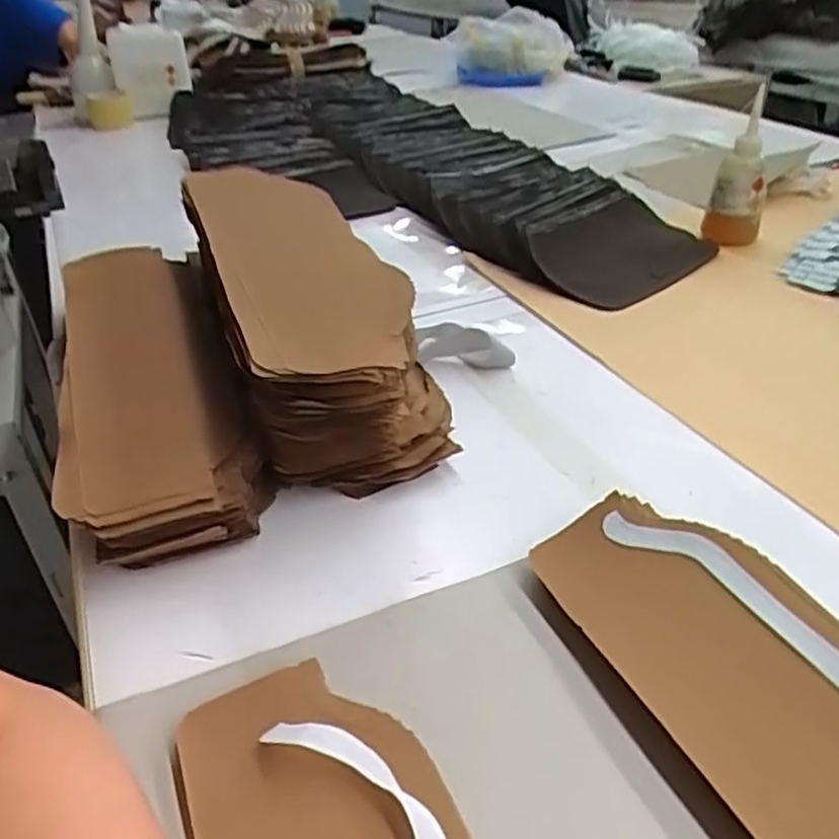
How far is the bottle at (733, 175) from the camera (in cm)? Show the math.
Edges: (765, 83), (717, 245)
Physical span: about 20.1 cm
Span in the image = sqrt((765 - 717)^2 + (245 - 83)^2) = 169 px
Focal length: about 710 px
Distance from the camera = focal length * physical span / span in the image = 710 * 20.1 / 169 = 84.4 cm
